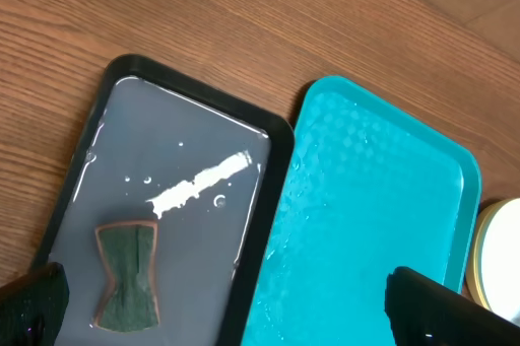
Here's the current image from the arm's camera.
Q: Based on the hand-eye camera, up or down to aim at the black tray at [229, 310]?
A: Down.
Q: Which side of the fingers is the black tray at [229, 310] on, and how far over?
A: 0.1 centimetres to the right.
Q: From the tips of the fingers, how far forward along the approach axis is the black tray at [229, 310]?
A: Around 15.4 centimetres.
